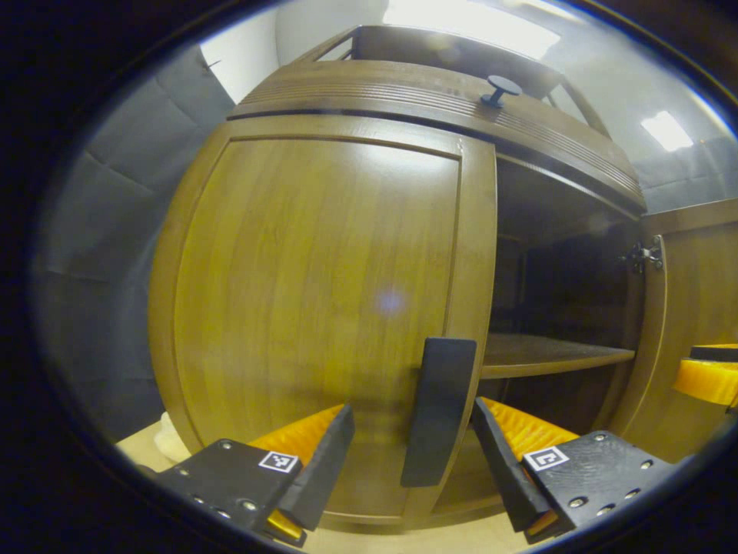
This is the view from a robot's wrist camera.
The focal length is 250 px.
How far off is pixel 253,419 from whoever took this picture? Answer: around 9.5 centimeters
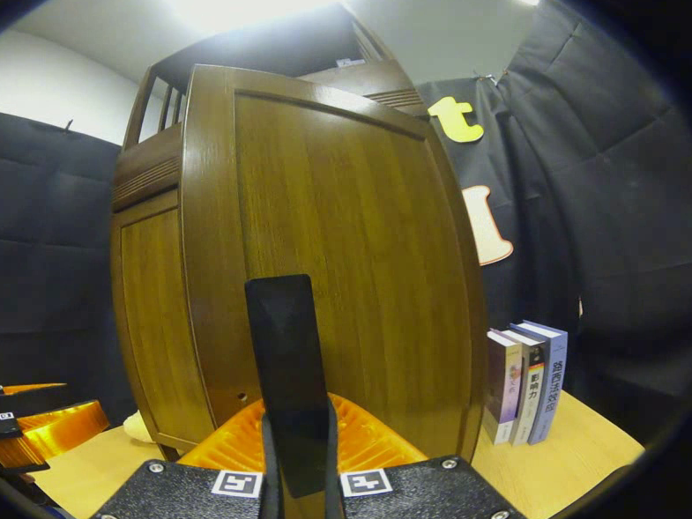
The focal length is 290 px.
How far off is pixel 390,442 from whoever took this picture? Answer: around 8.7 centimeters
